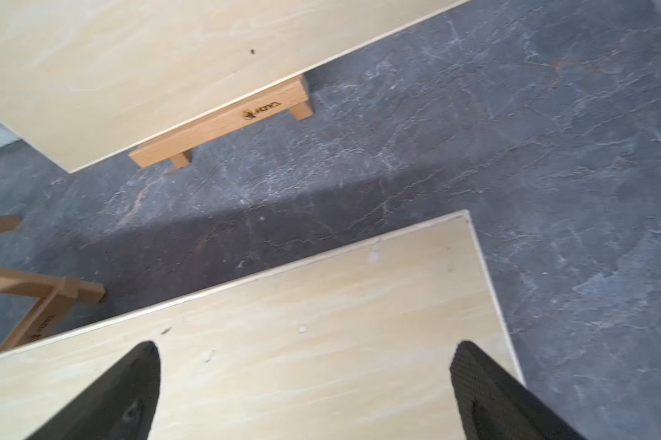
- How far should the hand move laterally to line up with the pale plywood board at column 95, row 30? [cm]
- 17.6 cm to the left, roughly.
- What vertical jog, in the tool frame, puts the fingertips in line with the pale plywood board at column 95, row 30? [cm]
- Shift 8.6 cm up.
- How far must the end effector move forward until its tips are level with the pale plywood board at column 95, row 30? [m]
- 0.216 m.
